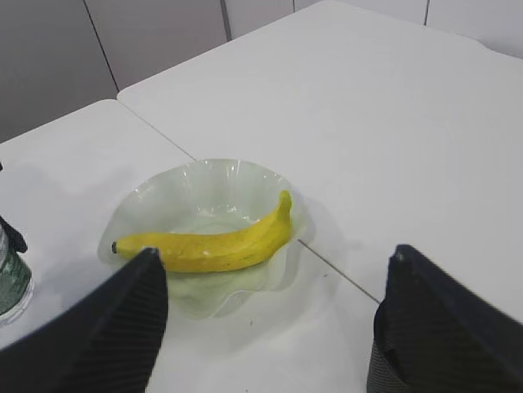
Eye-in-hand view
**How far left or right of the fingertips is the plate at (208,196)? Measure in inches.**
3.1 left

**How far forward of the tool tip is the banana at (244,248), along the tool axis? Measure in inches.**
10.7

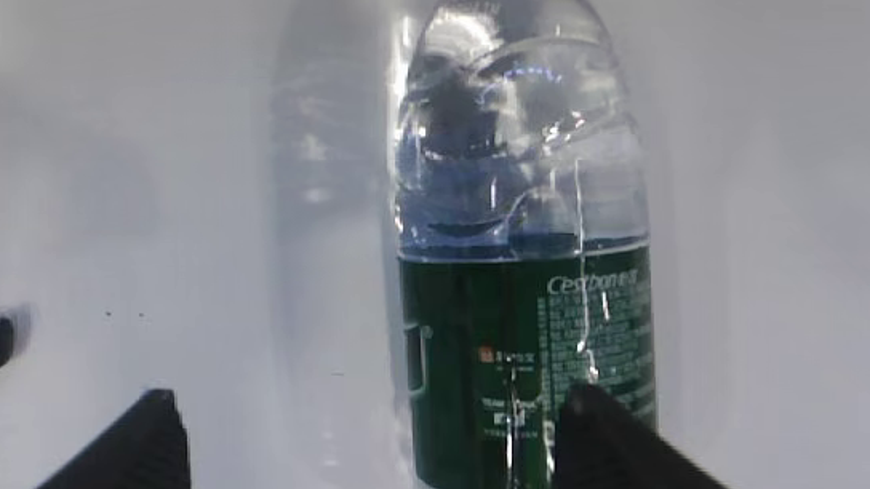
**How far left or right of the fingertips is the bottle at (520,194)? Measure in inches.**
1.4 right

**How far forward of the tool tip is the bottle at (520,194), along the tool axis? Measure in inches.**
2.3

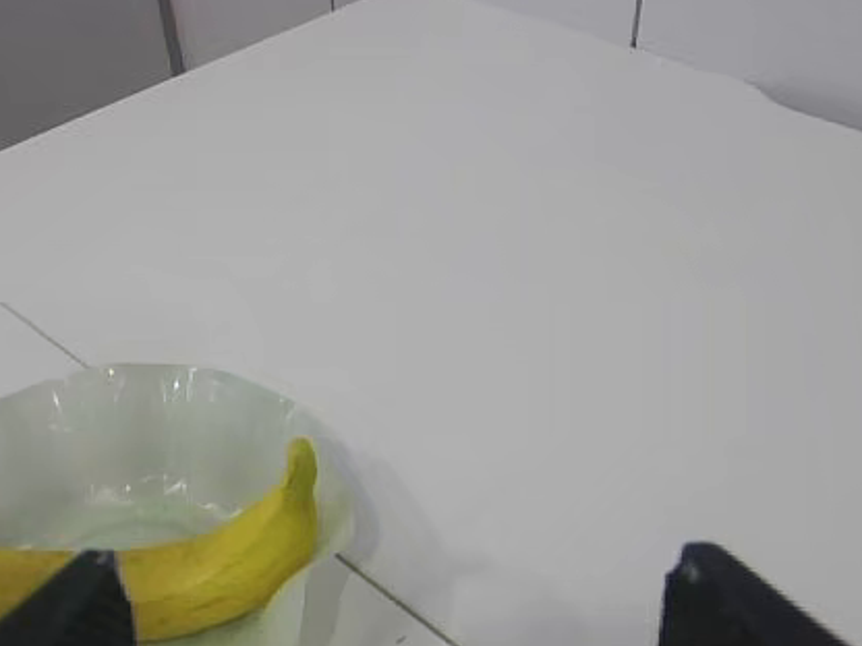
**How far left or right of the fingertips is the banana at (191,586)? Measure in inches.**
3.3 left

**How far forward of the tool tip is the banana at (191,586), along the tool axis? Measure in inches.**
10.6

